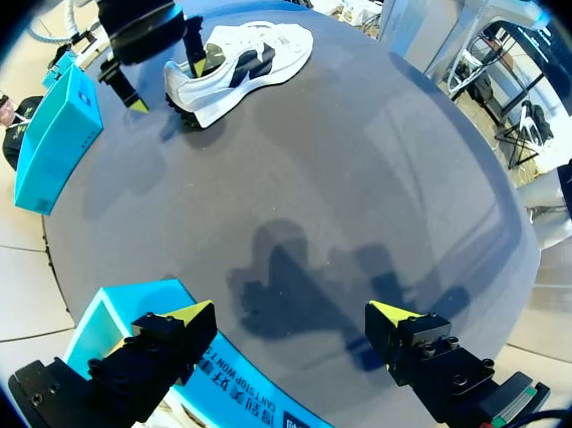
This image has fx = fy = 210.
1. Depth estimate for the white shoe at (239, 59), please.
Around 239 mm
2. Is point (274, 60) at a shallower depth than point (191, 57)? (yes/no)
No
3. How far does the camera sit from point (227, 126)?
Around 309 mm
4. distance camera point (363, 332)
Around 243 mm
